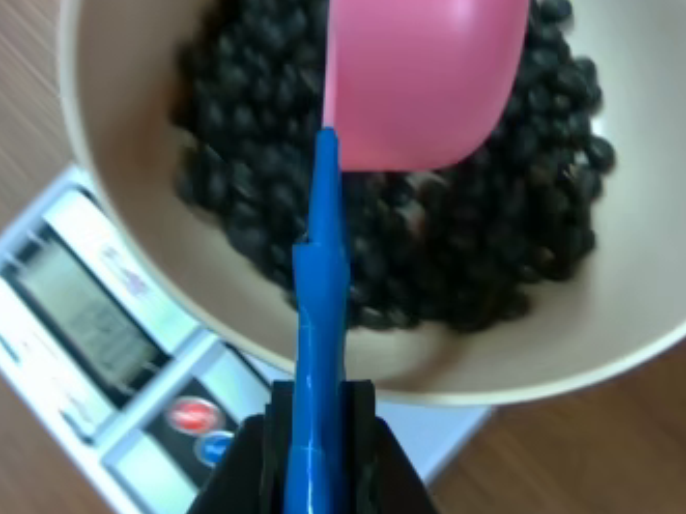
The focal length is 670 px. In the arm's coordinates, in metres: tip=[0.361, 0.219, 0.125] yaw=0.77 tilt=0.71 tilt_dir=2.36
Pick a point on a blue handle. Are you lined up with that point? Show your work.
Blue handle: pixel (313, 477)
Where the gripper would land, going straight down: (317, 450)
Error right in the image ≈ 0.000 m
Error up in the image ≈ 0.000 m
Image right, in the arm's axes = (cos(yaw), sin(yaw)) = (cos(0.77), sin(0.77)) = (0.718, 0.696)
Image up, in the arm's axes = (-sin(yaw), cos(yaw)) = (-0.696, 0.718)
Move = error right × image right + error up × image up = 0.000 × (0.718, 0.696) + 0.000 × (-0.696, 0.718) = (0.000, 0.000) m
Target = tip + move = (0.361, 0.219) + (0.000, 0.000) = (0.361, 0.219) m
Length of the move = √(0.000² + 0.000²) = 0.000 m
Lined up (within 0.02 m)? 0.000 < 0.02, so yes
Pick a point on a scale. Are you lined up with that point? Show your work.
Scale: pixel (139, 390)
Where the gripper would land, going straight down: (317, 450)
Error right in the image ≈ -0.059 m
Error up in the image ≈ 0.010 m
Image right, in the arm's axes = (cos(yaw), sin(yaw)) = (cos(0.77), sin(0.77)) = (0.718, 0.696)
Image up, in the arm's axes = (-sin(yaw), cos(yaw)) = (-0.696, 0.718)
Move = error right × image right + error up × image up = -0.059 × (0.718, 0.696) + 0.010 × (-0.696, 0.718) = (-0.049, -0.034) m
Target = tip + move = (0.361, 0.219) + (-0.049, -0.034) = (0.312, 0.185) m
Length of the move = √((-0.049)² + (-0.034)²) = 0.060 m
Lined up (within 0.02 m)? 0.060 ≥ 0.02, so no
